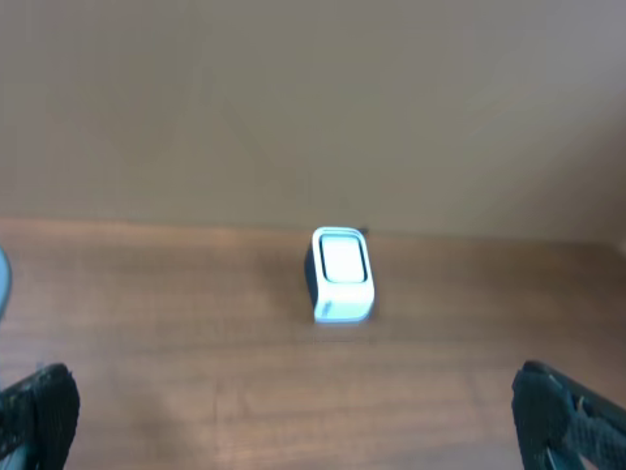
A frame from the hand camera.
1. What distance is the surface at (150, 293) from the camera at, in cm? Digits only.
59.9
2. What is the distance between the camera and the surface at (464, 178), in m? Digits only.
0.750
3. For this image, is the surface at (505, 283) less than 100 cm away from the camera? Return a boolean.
true
